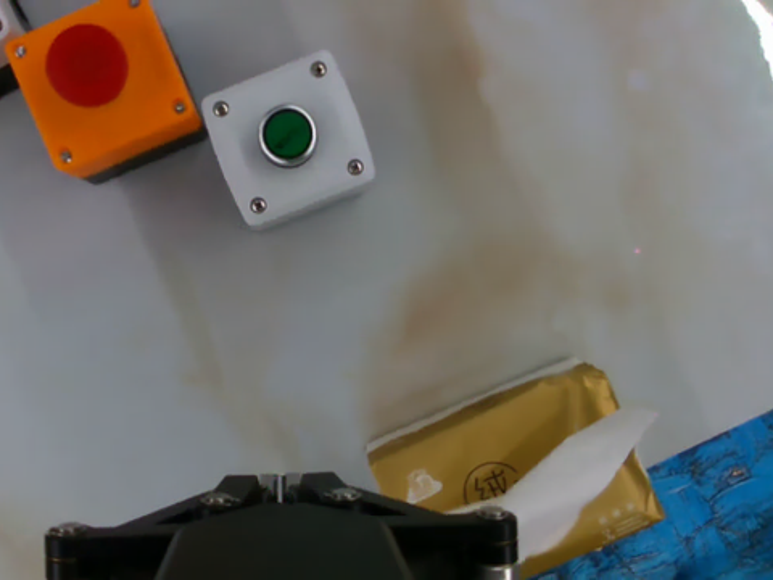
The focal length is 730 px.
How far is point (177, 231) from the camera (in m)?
0.446
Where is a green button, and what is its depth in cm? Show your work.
Location: (289, 129)
Edges: (288, 107), (288, 165)
Size in the image = 165 − 107 = 58 px
Actual size ≈ 2.8 cm
Distance = focal length × actual size ÷ size in the image = 730 × 2.8 ÷ 58 = 35.2 cm
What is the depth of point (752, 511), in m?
0.443
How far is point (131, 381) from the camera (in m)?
0.450
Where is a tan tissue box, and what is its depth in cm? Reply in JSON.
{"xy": [450, 461], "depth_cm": 40.1}
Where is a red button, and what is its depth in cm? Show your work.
Location: (89, 66)
Edges: (47, 66), (128, 66)
Size in the image = 128 − 47 = 81 px
Actual size ≈ 3.9 cm
Distance = focal length × actual size ÷ size in the image = 730 × 3.9 ÷ 81 = 35.1 cm
